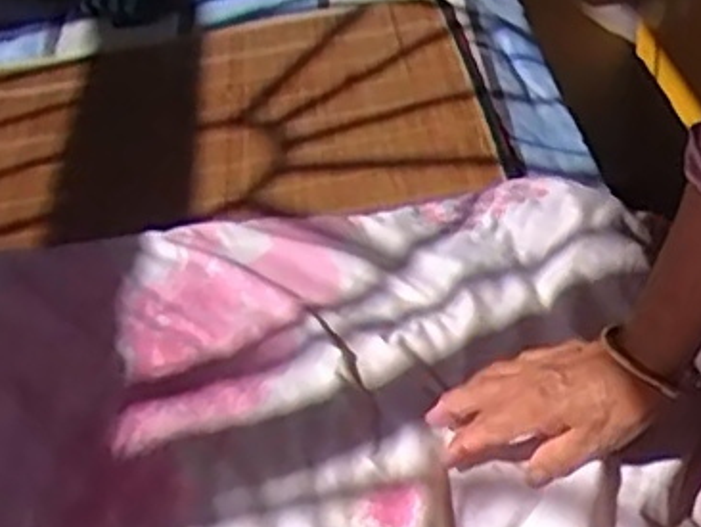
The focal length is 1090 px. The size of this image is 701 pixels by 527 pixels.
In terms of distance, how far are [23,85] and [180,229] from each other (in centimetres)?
39.7

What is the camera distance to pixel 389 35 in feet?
4.035

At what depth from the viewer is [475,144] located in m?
1.015

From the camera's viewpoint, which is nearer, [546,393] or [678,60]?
[546,393]

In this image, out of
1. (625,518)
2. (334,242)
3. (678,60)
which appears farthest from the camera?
(678,60)

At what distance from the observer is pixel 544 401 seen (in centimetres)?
61.3

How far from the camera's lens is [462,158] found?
1000 millimetres

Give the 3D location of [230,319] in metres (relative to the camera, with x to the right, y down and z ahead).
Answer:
(-0.089, 0.042, 0.824)

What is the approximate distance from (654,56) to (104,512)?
1.131 m

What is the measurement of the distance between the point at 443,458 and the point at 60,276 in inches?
15.42

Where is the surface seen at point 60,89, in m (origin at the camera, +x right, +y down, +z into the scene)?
(-0.314, -0.189, 1.220)

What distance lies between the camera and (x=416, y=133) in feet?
3.420

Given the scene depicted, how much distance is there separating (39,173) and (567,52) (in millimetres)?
839

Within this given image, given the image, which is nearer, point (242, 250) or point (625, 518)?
point (625, 518)

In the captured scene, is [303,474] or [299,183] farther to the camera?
[299,183]

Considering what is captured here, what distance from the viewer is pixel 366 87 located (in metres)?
1.138

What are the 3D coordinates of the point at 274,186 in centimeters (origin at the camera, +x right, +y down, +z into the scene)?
(-6.8, -7.0, 100.5)

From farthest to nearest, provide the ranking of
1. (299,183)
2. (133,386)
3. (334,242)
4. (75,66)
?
(75,66), (299,183), (334,242), (133,386)

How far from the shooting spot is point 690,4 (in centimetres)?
144.7

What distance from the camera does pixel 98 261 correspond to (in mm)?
913

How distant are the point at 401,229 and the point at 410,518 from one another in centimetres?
30.6

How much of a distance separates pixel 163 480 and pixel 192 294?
0.629 feet

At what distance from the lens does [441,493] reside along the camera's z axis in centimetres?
65.3
